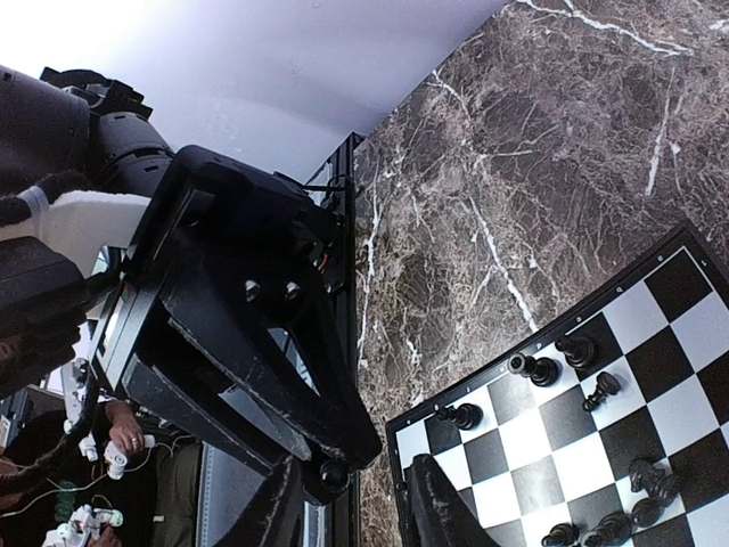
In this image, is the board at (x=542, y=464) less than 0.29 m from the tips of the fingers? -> yes
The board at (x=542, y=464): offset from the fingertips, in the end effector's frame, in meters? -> 0.112 m right, 0.099 m down, 0.066 m forward
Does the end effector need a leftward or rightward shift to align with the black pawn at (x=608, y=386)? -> right
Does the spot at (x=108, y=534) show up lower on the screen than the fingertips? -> yes
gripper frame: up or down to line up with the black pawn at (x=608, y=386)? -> down
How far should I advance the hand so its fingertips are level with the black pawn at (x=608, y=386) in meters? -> about 0.069 m
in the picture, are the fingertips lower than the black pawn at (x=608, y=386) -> yes
